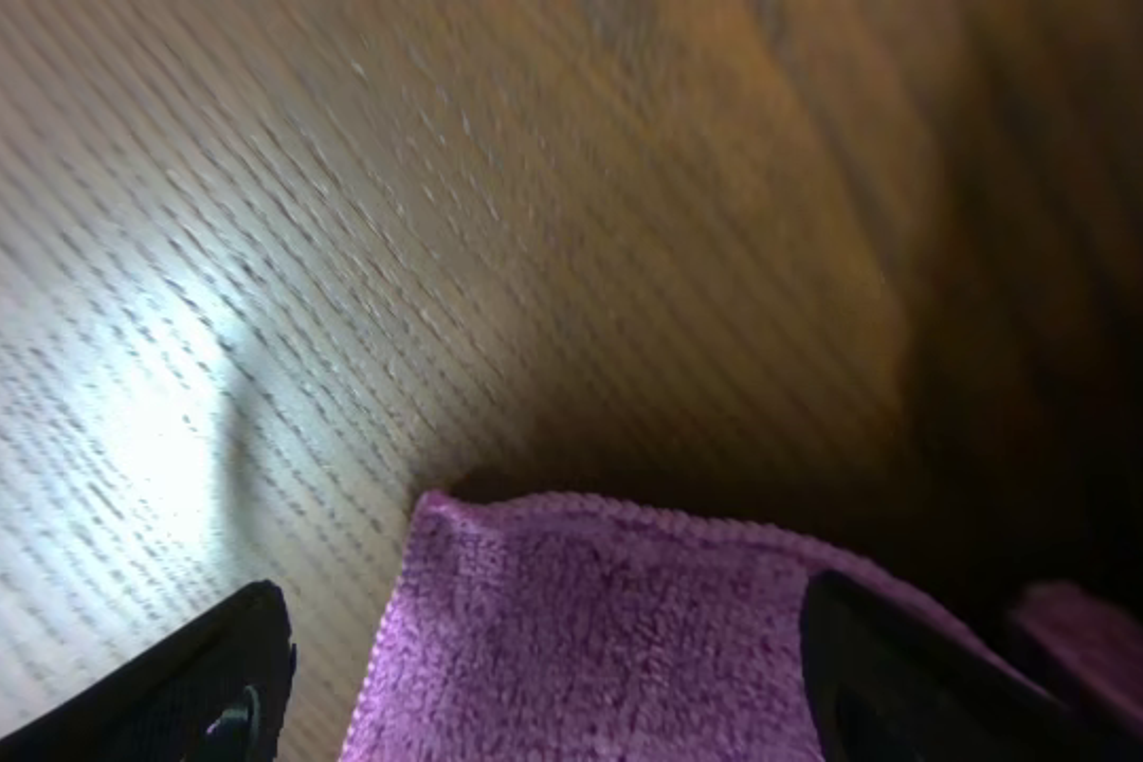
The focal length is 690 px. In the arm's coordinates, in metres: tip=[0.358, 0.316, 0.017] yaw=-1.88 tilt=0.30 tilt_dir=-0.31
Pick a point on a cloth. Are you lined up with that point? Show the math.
Cloth: at (591, 636)
Spot straight below the gripper: (530, 571)
Error right in the image ≈ 0.010 m
Error up in the image ≈ -0.011 m
Image right, in the arm's axes = (cos(yaw), sin(yaw)) = (cos(-1.88), sin(-1.88)) = (-0.304, -0.953)
Image up, in the arm's axes = (-sin(yaw), cos(yaw)) = (0.953, -0.304)
Move = error right × image right + error up × image up = 0.010 × (-0.304, -0.953) + (-0.011) × (0.953, -0.304) = (-0.014, -0.006) m
New position = tip + move = (0.358, 0.316) + (-0.014, -0.006) = (0.344, 0.310) m
Distance to move = √((-0.014)² + (-0.006)²) = 0.015 m
Lined up (within 0.02 m)? 0.015 < 0.02, so yes
